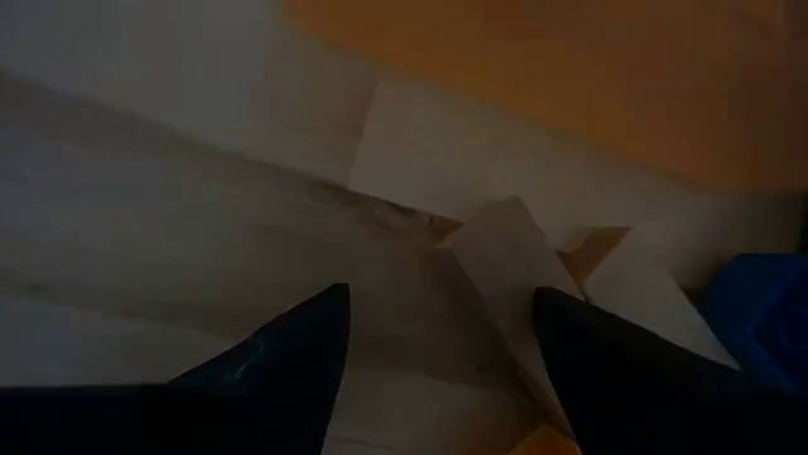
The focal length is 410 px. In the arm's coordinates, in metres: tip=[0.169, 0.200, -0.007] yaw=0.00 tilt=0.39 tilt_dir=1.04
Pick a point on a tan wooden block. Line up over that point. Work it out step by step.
Tan wooden block: pixel (506, 272)
Spot straight below the gripper: (443, 296)
Offset right in the image ≈ 0.015 m
Offset up in the image ≈ 0.007 m
Image right, in the arm's axes = (cos(yaw), sin(yaw)) = (cos(0.00), sin(0.00)) = (1.000, 0.000)
Image up, in the arm's axes = (-sin(yaw), cos(yaw)) = (0.000, 1.000)
Move = offset right × image right + offset up × image up = 0.015 × (1.000, 0.000) + 0.007 × (0.000, 1.000) = (0.015, 0.007) m
Target = tip + move = (0.169, 0.200) + (0.015, 0.007) = (0.184, 0.207) m
Length of the move = √(0.015² + 0.007²) = 0.017 m
Already lined up (within 0.02 m)? 0.017 < 0.02, so yes
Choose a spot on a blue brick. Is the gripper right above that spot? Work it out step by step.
Blue brick: pixel (763, 303)
Spot straight below the gripper: (443, 296)
Offset right in the image ≈ 0.096 m
Offset up in the image ≈ -0.004 m
Image right, in the arm's axes = (cos(yaw), sin(yaw)) = (cos(0.00), sin(0.00)) = (1.000, 0.000)
Image up, in the arm's axes = (-sin(yaw), cos(yaw)) = (0.000, 1.000)
Move = offset right × image right + offset up × image up = 0.096 × (1.000, 0.000) + (-0.004) × (0.000, 1.000) = (0.096, -0.004) m
Target = tip + move = (0.169, 0.200) + (0.096, -0.004) = (0.265, 0.196) m
Length of the move = √(0.096² + (-0.004)²) = 0.096 m
Lined up (within 0.02 m)? 0.096 ≥ 0.02, so no
